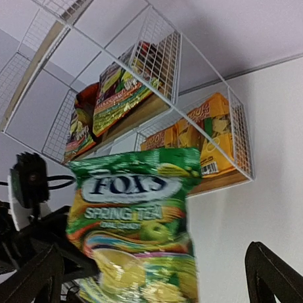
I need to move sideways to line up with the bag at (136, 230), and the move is 0.5 inches to the left.
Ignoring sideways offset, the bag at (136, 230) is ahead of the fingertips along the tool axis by 2.2 inches.
